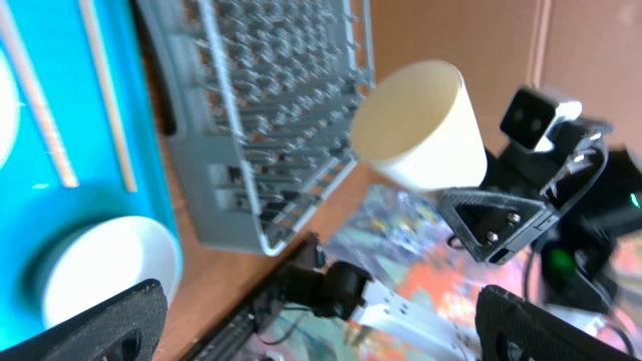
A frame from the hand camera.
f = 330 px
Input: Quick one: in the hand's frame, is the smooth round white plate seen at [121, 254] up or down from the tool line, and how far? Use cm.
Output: 13.8 centimetres down
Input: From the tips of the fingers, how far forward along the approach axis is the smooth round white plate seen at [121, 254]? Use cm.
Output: 19.1 centimetres
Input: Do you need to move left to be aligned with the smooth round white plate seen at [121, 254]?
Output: yes
